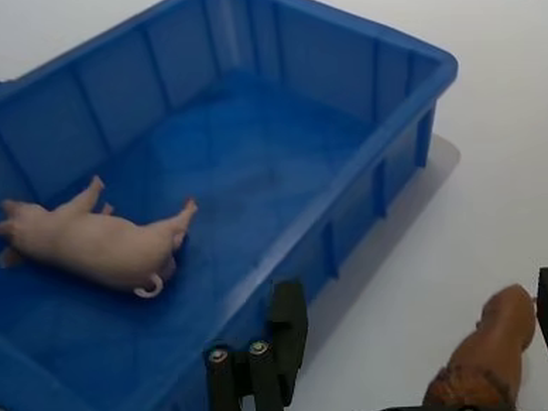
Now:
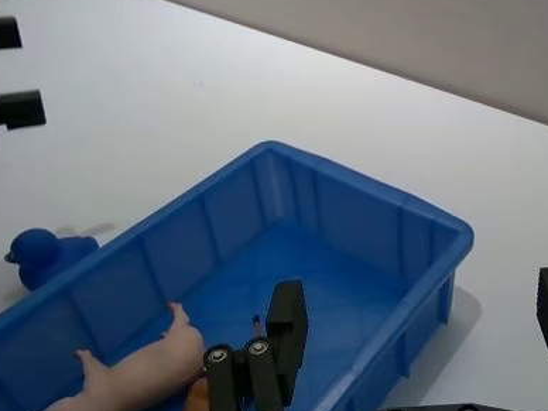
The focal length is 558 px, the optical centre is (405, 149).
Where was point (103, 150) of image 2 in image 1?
[24, 1]
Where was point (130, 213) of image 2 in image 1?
hidden
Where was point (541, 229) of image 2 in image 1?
[519, 81]
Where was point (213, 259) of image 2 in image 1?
[163, 105]
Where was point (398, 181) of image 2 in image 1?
hidden
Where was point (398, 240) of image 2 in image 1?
[372, 80]
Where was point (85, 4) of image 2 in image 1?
out of view
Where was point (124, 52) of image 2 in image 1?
out of view
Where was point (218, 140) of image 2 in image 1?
out of view
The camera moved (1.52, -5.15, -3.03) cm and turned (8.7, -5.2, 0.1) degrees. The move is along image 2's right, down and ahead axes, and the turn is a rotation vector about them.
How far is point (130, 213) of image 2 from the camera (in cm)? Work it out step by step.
Same point in image 1: hidden, so can't triangulate
Depth: about 46.3 cm
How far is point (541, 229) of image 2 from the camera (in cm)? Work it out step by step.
Same point in image 1: (519, 81)
Lens distortion: small
Corrected for the turn = (519, 81) rotated by (-8.7, 5.2, -0.1) degrees = (572, 165)
Shift in y = 165 - 229 = -64 px
Pixels from centre = 165 - 149 = 16 px
Depth = (focal length * move down - pixels from centre * move ahead) / shift = (558 * (-5.15) - 16 * (-3.03)) / (-64) = (-2873.7 - (-48.48)) / (-64) = -2825.22 / (-64) = 44.1 cm
